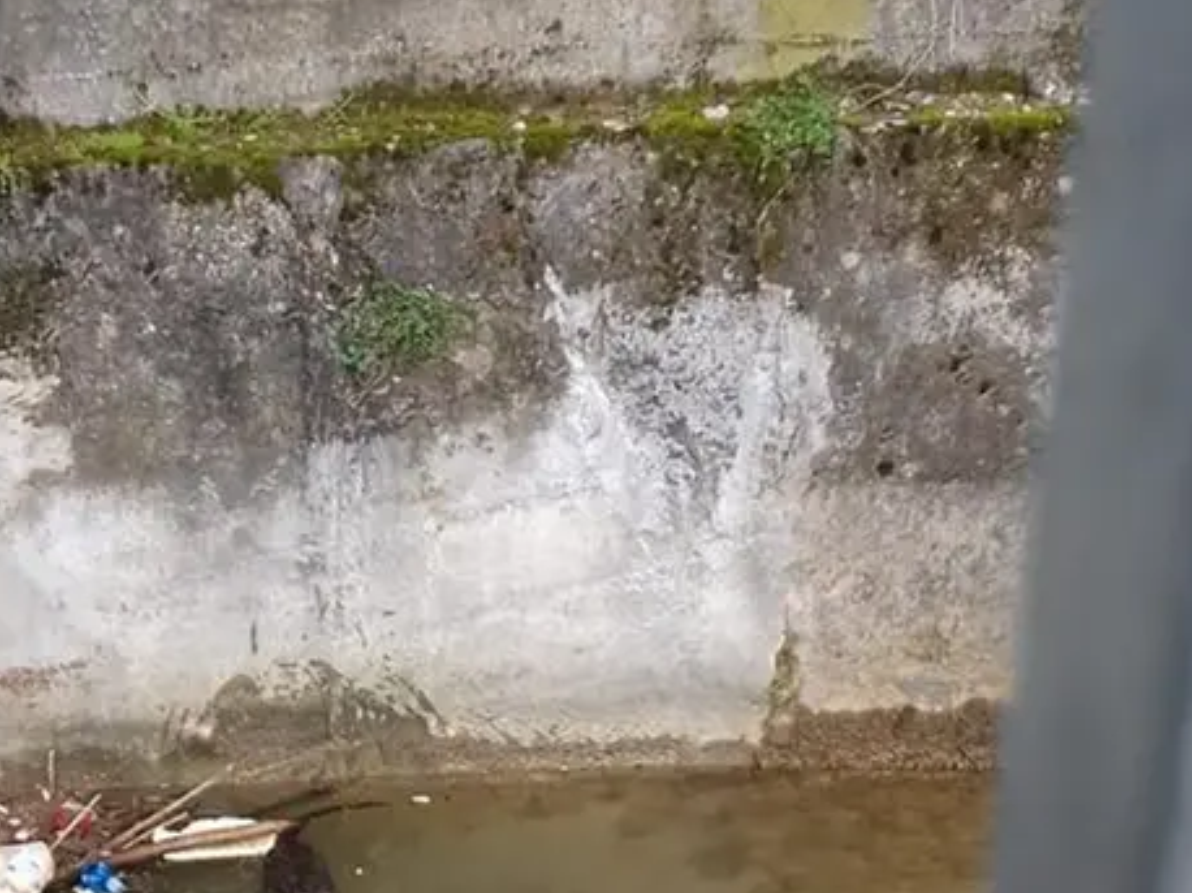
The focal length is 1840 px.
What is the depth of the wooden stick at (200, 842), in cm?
377.3
